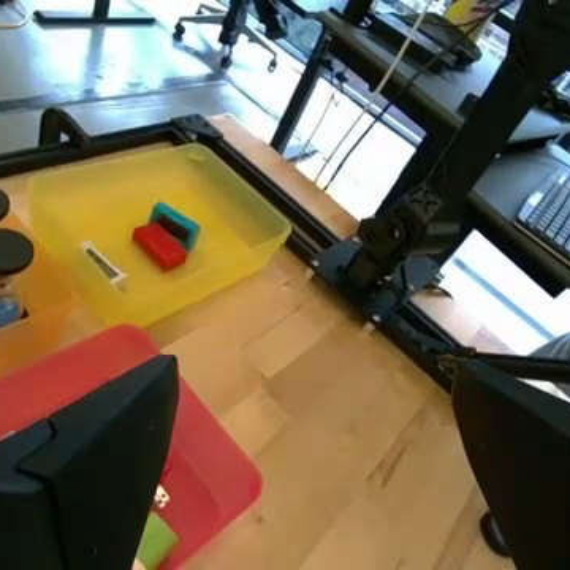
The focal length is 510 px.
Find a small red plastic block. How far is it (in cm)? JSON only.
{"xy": [160, 246], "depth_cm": 59.7}
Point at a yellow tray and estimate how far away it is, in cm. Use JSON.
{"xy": [94, 200], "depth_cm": 61.1}
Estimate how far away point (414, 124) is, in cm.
98.7
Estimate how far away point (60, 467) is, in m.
0.061
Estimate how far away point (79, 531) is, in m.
0.065
